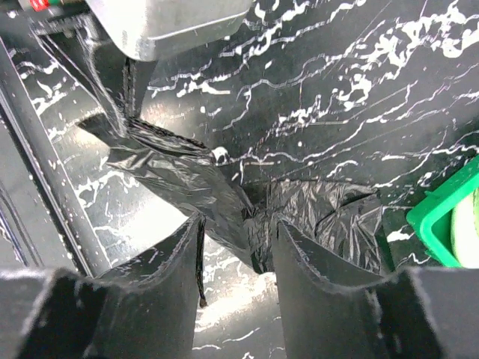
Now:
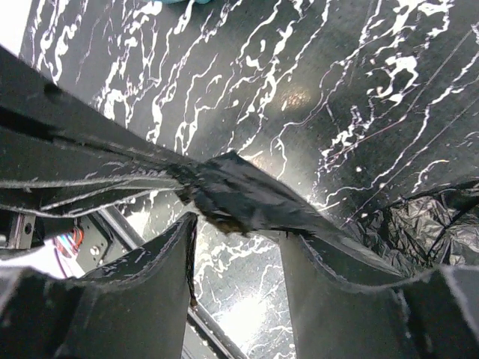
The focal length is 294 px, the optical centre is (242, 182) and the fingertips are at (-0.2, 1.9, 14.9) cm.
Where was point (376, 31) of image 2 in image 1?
[359, 50]
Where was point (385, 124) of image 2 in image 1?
[333, 120]
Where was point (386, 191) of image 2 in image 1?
[311, 168]
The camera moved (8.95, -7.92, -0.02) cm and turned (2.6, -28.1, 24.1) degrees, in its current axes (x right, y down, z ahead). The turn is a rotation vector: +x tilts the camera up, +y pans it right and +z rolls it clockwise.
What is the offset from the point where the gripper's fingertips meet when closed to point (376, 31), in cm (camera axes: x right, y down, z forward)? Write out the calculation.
Same point in image 1: (359, 50)
Lens distortion: small
Without the rotation = (359, 50) rotated by (-2.6, 28.1, -24.1) degrees = (476, -58)
Disparity in x = 476 - 376 = 100 px
Pixels from centre = 476 - 242 = 234 px
Depth = (focal length × move right - pixels from centre × move ahead) / disparity = (294 × 8.95 - 234 × (-0.02)) / 100 = (2631.3 - (-4.68)) / 100 = 2635.98 / 100 = 26.4 cm
Right of the camera ≈ 12.2 cm
Down from the camera ≈ -13.9 cm
From the fingertips = (right, down, depth) - fingertips = (12.2, -13.9, 26.4) - (-0.2, 1.9, 14.9) = (12.4, -15.8, 11.5) cm
Between the fingers? no
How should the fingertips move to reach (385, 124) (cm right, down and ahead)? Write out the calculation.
Same point in image 1: (333, 120)
Lens distortion: small
Without the rotation = (333, 120) rotated by (-2.6, 28.1, -24.1) degrees = (482, 40)
Disparity in x = 482 - 385 = 97 px
Pixels from centre = 482 - 242 = 240 px
Depth = (focal length × move right - pixels from centre × move ahead) / disparity = (294 × 8.95 - 240 × (-0.02)) / 97 = (2631.3 - (-4.8)) / 97 = 2636.1 / 97 = 27.2 cm
Right of the camera = (x - centre x) × depth / focal length = (385 - 242) × 27.2 / 294 = 13.2 cm
Down from the camera = (y - centre y) × depth / focal length = (124 - 182) × 27.2 / 294 = -5.4 cm
From the fingertips = (right, down, depth) - fingertips = (13.2, -5.4, 27.2) - (-0.2, 1.9, 14.9) = (13.4, -7.3, 12.3) cm
Between the fingers? no
